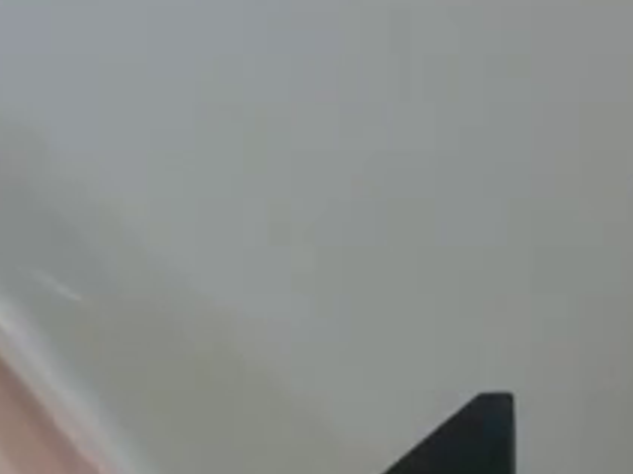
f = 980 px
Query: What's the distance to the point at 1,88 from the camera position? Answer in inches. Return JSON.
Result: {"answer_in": 9.7}
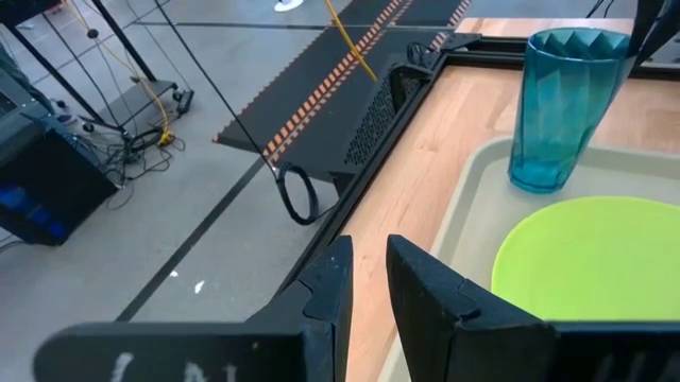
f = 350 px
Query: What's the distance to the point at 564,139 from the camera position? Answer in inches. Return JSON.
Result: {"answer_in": 13.2}
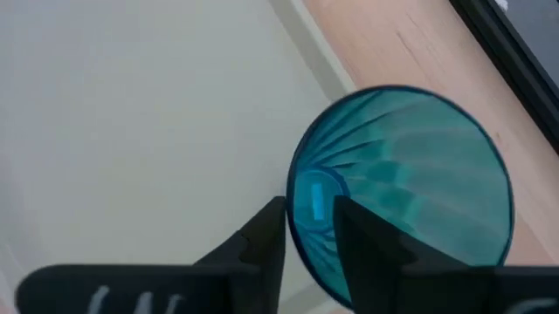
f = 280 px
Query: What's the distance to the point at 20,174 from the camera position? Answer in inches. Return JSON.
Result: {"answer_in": 10.6}
